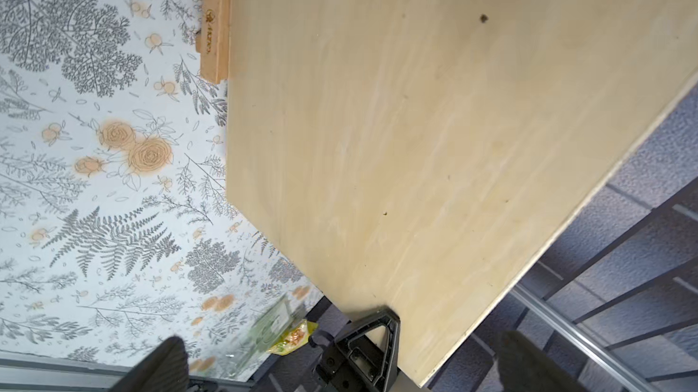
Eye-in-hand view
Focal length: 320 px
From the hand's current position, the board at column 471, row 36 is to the right.
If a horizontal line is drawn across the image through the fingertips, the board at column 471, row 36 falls above it.
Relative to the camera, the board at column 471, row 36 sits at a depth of 17 cm.
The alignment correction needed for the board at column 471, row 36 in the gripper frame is 7 cm to the right and 7 cm up.
